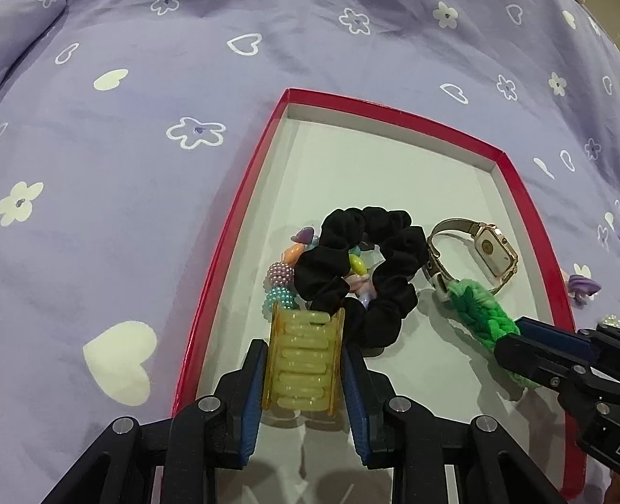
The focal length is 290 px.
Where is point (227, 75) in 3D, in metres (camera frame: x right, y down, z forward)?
(-0.073, -0.162, 0.226)

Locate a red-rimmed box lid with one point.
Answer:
(241, 200)

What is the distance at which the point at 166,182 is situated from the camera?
156 mm

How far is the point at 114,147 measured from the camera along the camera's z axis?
16.3 centimetres

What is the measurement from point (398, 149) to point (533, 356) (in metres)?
0.188

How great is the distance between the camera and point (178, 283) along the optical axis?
0.418 ft

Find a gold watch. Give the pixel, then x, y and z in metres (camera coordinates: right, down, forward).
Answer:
(494, 250), at (0.121, -0.003, 0.166)

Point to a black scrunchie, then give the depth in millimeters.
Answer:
(365,271), 143 millimeters

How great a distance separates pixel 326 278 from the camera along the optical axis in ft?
0.426

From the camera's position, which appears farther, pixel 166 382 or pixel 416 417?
pixel 166 382

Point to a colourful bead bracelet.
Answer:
(282, 281)

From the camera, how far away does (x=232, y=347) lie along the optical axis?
12.2cm

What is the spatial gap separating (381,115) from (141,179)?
0.190 meters

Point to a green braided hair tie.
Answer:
(479,314)

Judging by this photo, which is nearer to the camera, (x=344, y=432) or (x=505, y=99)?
(x=344, y=432)

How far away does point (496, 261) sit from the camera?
16.6cm

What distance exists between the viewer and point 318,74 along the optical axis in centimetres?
24.8

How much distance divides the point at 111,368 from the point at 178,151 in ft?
0.448

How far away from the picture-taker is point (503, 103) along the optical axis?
305 mm

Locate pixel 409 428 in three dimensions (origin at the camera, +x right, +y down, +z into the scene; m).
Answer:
(0.027, 0.045, 0.064)

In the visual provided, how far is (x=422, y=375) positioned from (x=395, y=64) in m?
0.313
